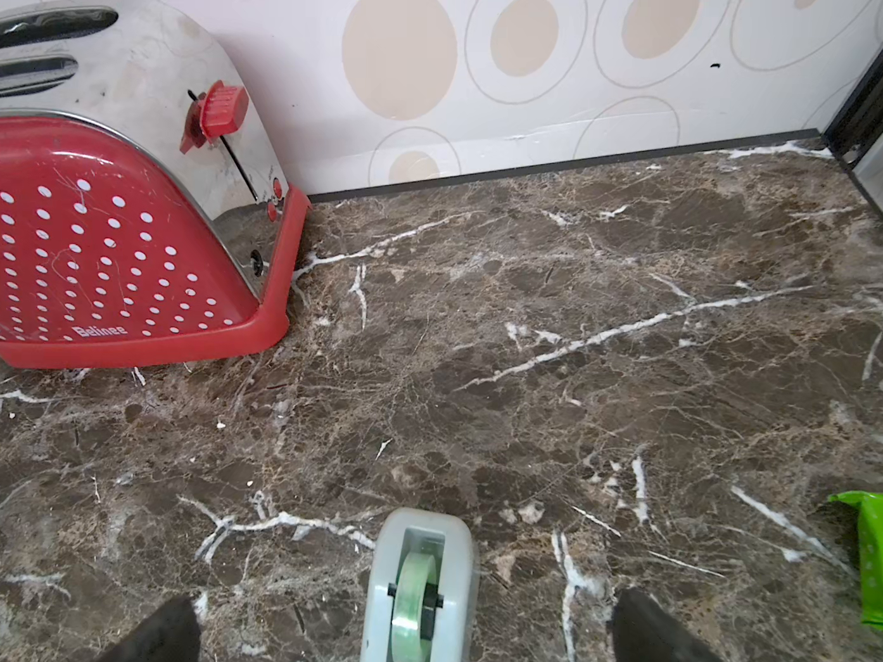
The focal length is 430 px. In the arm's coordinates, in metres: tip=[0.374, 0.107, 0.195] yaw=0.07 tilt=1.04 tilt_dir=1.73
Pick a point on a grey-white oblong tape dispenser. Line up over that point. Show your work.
Grey-white oblong tape dispenser: at (414, 628)
Going straight down, the gripper lands at: (451, 644)
Gap right in the picture ≈ -0.016 m
Gap up in the picture ≈ 0.005 m
Picture right, in the arm's axes = (cos(yaw), sin(yaw)) = (cos(0.07), sin(0.07)) = (0.998, 0.070)
Picture up, in the arm's axes = (-sin(yaw), cos(yaw)) = (-0.070, 0.998)
Move = gap right × picture right + gap up × picture up = -0.016 × (0.998, 0.070) + 0.005 × (-0.070, 0.998) = (-0.016, 0.004) m
Goal = tip + move = (0.374, 0.107) + (-0.016, 0.004) = (0.358, 0.111) m
Length of the move = √((-0.016)² + 0.004²) = 0.016 m
Lined up already (within 0.02 m)? 0.016 < 0.02, so yes
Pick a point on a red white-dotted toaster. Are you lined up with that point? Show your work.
Red white-dotted toaster: at (49, 247)
Going straight down, the gripper lands at: (451, 644)
Gap right in the picture ≈ -0.237 m
Gap up in the picture ≈ 0.198 m
Picture right, in the arm's axes = (cos(yaw), sin(yaw)) = (cos(0.07), sin(0.07)) = (0.998, 0.070)
Picture up, in the arm's axes = (-sin(yaw), cos(yaw)) = (-0.070, 0.998)
Move = gap right × picture right + gap up × picture up = -0.237 × (0.998, 0.070) + 0.198 × (-0.070, 0.998) = (-0.250, 0.181) m
Goal = tip + move = (0.374, 0.107) + (-0.250, 0.181) = (0.124, 0.288) m
Length of the move = √((-0.250)² + 0.181²) = 0.309 m
Lined up (within 0.02 m)? 0.309 ≥ 0.02, so no
